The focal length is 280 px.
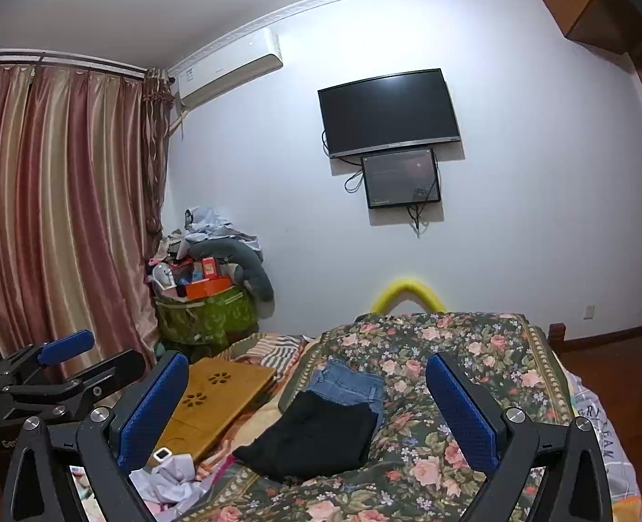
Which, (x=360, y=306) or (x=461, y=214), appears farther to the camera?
(x=360, y=306)

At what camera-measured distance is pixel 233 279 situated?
1.720 metres

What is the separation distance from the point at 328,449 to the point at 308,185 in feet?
4.854

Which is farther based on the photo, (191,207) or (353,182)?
(191,207)

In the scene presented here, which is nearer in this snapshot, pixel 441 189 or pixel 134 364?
pixel 134 364

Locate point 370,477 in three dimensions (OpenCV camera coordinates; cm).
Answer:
(8.1, 32.6, 33.5)

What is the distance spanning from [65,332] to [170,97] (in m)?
1.927

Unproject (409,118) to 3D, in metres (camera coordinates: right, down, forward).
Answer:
(0.478, -0.761, 1.333)

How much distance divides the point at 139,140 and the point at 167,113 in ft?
1.277

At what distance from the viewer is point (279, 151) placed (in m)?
1.690

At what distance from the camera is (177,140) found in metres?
1.951

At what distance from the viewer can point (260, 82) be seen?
1.631 m

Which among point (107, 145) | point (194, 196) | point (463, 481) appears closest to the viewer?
point (463, 481)

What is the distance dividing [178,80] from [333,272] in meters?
1.928

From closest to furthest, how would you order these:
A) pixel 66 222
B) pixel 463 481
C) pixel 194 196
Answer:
pixel 463 481, pixel 66 222, pixel 194 196

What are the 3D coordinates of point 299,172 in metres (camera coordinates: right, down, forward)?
(-0.124, -0.544, 1.675)

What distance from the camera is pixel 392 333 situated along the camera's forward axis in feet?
2.812

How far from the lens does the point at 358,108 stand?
1.415 metres

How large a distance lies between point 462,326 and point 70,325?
6.000ft

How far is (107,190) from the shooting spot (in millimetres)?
1426

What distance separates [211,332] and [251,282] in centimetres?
41.9

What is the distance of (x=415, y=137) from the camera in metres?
1.343

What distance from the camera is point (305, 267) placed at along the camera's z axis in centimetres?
178.6
